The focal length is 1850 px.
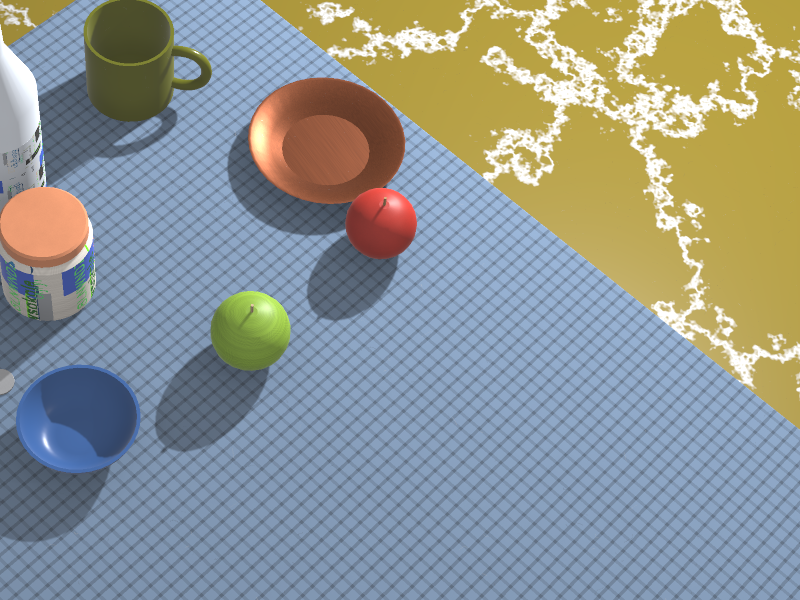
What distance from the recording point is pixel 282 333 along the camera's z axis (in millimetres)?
1562

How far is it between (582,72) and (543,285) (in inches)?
45.17

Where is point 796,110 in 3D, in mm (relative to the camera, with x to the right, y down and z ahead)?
(593, -283, 2769)

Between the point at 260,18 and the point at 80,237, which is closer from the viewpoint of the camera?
the point at 80,237

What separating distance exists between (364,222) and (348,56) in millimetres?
1145

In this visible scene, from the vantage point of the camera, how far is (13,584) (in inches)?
57.87

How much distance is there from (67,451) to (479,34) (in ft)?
4.636

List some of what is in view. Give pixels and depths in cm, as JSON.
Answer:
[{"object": "jar", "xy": [46, 254], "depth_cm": 152.2}, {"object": "bowl", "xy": [78, 419], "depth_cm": 154.9}]

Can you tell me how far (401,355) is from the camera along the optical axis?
162.0 cm

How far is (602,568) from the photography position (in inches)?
60.26

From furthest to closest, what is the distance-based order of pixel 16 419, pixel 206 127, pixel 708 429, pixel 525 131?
1. pixel 525 131
2. pixel 206 127
3. pixel 708 429
4. pixel 16 419

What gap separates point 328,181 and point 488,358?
0.753 ft

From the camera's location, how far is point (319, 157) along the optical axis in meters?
1.720

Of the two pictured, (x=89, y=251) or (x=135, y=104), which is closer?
(x=89, y=251)

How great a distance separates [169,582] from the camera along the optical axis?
1.484m

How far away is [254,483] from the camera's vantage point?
153.9 centimetres

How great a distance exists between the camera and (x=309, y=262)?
5.451ft

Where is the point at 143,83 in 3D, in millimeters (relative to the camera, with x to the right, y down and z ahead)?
(-233, -197, 1681)
